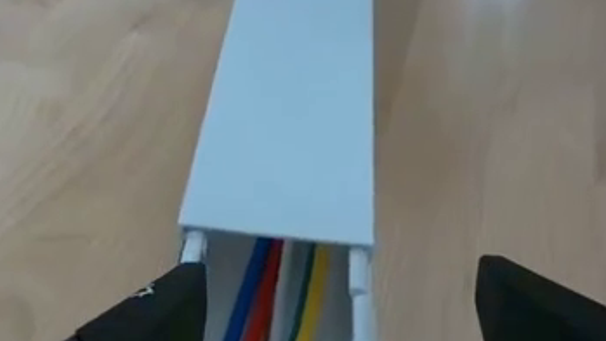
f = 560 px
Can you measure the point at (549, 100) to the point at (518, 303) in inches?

7.7 in

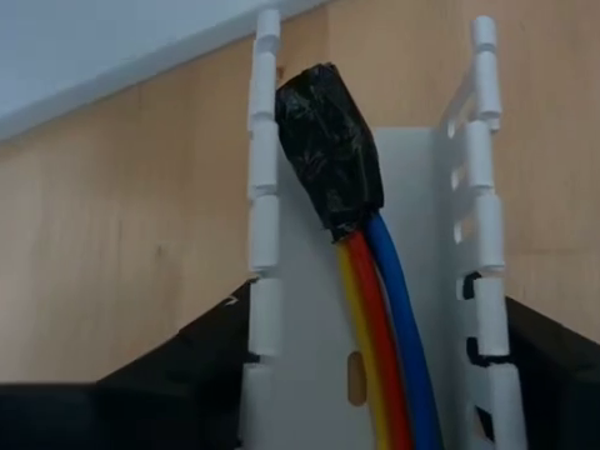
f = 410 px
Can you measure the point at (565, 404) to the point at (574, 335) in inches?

0.5 in

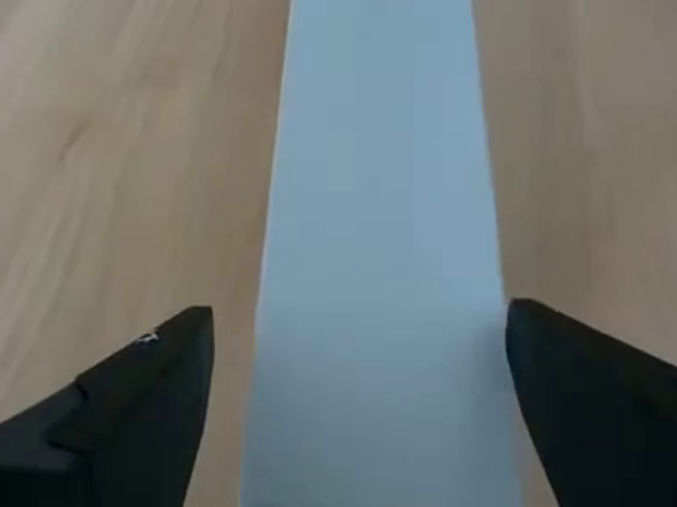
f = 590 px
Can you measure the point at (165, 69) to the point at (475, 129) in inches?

5.0 in

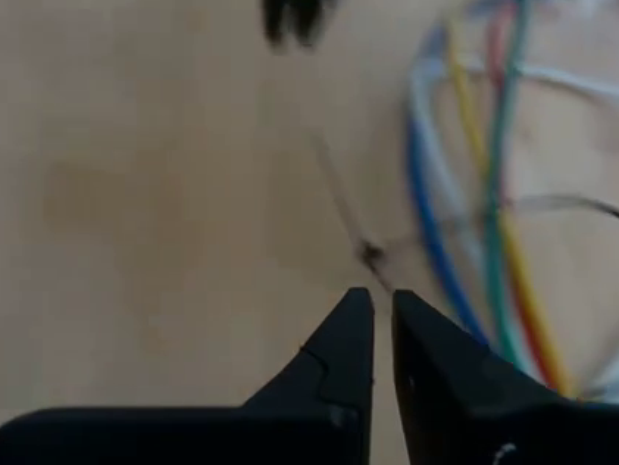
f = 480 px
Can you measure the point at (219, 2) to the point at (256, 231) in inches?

4.2 in

